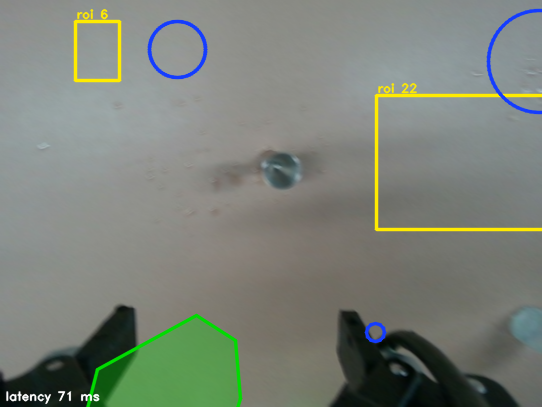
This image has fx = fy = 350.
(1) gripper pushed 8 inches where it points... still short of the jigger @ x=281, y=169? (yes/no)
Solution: Yes
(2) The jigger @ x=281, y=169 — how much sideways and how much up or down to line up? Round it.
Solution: 1 inch to the right, then 3 inches up
